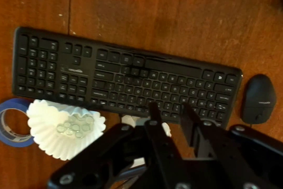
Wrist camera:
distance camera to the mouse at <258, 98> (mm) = 382
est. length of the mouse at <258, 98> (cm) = 10.4
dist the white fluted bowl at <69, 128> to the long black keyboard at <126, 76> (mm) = 182
